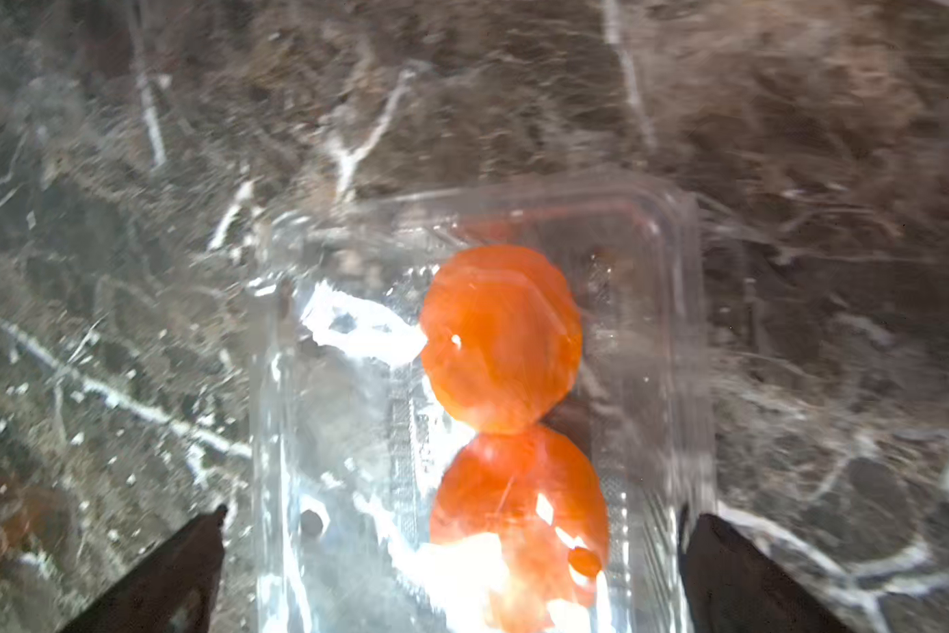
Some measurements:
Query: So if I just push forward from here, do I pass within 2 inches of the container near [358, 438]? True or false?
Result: False.
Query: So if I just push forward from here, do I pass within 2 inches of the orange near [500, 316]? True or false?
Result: True.
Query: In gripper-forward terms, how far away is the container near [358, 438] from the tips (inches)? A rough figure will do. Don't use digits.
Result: Four inches.
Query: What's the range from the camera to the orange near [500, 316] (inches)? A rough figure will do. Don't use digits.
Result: Six inches.
